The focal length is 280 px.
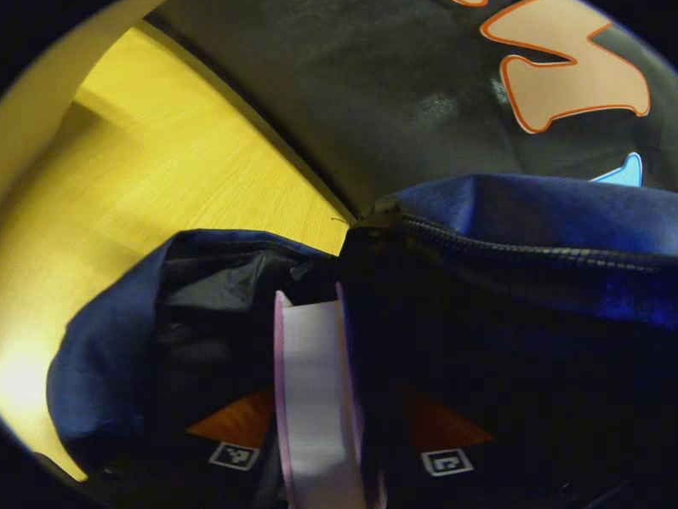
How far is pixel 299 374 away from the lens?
9.6cm

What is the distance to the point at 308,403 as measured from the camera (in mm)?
88

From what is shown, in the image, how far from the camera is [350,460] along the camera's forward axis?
0.072 meters

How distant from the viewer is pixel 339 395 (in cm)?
8.9

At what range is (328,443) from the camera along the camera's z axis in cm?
7.7

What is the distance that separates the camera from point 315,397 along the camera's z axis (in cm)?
9.0

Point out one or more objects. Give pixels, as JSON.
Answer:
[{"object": "schoolbag", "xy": [535, 245]}]

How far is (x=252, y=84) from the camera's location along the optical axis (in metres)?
0.302

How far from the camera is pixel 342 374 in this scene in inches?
3.74
